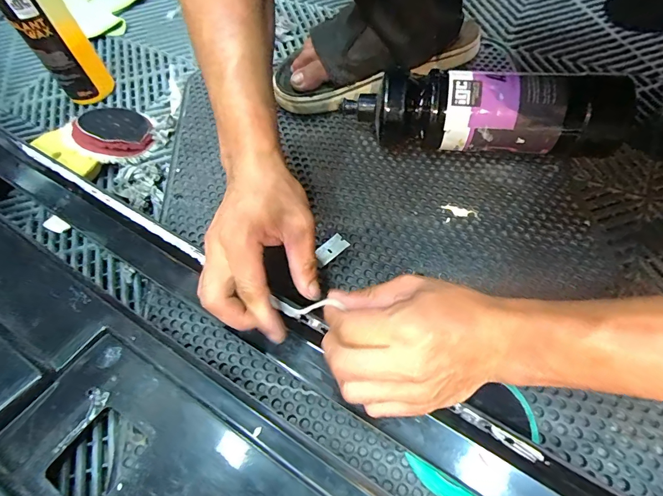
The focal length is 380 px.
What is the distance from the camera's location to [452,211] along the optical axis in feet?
1.295

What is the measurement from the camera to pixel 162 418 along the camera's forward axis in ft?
1.018

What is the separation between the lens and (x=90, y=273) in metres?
0.398

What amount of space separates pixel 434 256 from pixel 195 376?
9.62 inches

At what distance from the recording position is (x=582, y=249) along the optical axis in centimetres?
36.9

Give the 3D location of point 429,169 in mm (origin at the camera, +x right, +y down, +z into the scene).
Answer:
(109, -88, 430)

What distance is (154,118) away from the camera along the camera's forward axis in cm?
50.8

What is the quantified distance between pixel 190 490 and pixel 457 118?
1.289 ft

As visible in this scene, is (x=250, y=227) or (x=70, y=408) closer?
(x=250, y=227)

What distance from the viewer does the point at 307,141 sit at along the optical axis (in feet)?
1.522

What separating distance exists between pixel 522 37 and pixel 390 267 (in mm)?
413

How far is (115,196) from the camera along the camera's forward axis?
44.3 cm

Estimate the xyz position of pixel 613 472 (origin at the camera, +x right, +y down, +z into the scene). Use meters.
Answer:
(0.204, 0.162, 0.277)

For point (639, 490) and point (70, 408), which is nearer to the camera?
point (639, 490)

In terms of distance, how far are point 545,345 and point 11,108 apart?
27.74 inches

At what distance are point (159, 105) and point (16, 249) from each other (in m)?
0.248

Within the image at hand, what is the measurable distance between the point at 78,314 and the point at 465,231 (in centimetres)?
38.4

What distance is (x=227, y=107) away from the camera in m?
0.308

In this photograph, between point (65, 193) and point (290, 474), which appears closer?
point (290, 474)

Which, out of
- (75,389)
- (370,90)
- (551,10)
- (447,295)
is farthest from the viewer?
(551,10)

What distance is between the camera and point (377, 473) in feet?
0.945

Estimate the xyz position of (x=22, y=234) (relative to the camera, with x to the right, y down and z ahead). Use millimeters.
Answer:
(-340, -14, 423)

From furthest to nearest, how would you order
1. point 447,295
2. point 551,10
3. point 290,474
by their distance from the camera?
1. point 551,10
2. point 290,474
3. point 447,295
